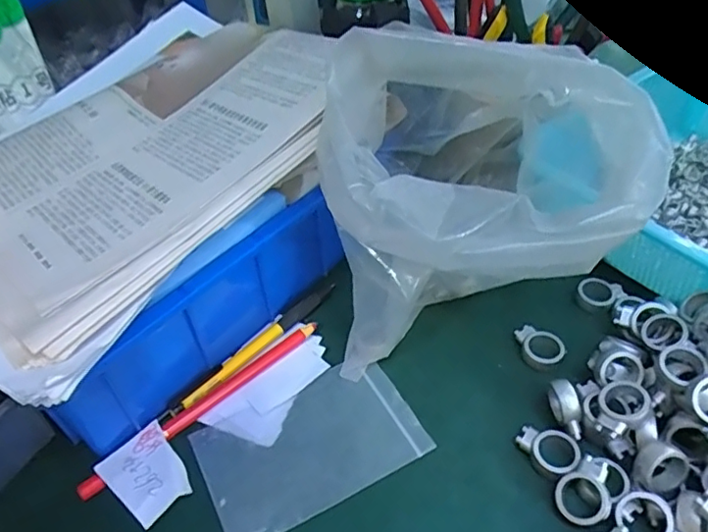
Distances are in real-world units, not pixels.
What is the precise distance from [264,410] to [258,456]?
3.0cm

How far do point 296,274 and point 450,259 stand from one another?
0.493 feet

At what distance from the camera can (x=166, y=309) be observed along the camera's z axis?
0.297 meters

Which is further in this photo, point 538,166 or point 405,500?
point 538,166

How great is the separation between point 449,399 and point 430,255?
0.125m

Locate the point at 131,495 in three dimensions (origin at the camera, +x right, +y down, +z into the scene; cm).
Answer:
(-12.1, 12.4, 30.5)

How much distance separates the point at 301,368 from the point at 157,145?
17.4cm

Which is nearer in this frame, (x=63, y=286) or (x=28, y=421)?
(x=63, y=286)

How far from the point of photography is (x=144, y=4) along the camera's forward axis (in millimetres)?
1374

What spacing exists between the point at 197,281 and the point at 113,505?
5.13 inches

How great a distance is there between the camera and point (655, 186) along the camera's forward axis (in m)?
0.263

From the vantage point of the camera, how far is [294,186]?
34.6 centimetres

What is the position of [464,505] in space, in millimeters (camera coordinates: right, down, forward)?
(59, 128, 301)

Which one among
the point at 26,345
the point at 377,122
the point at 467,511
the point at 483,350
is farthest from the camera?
the point at 483,350

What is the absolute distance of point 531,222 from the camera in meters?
0.264

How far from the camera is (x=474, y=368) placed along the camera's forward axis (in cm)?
36.0

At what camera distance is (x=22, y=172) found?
0.486 meters

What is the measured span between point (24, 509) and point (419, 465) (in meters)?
0.220

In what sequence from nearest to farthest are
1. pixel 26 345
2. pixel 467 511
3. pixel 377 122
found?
pixel 26 345
pixel 467 511
pixel 377 122

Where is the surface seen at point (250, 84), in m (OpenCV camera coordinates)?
(-0.070, -0.122, 0.378)

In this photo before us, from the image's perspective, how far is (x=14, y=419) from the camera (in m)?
0.308

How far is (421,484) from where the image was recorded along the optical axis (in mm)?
311

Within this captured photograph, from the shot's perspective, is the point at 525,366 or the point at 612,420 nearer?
the point at 612,420
